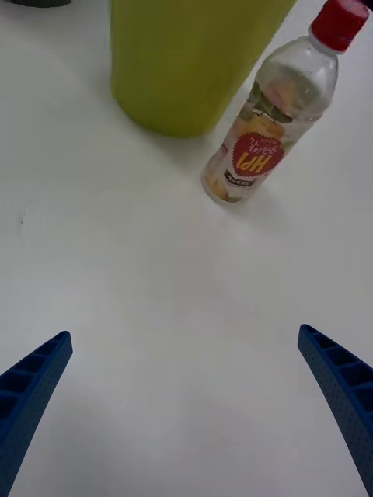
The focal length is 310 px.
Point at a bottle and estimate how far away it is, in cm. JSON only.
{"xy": [268, 125], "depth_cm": 26.1}
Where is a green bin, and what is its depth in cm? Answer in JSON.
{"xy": [183, 67], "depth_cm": 30.0}
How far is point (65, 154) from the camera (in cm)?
33.1
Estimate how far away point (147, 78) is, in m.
0.323
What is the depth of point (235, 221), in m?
0.361
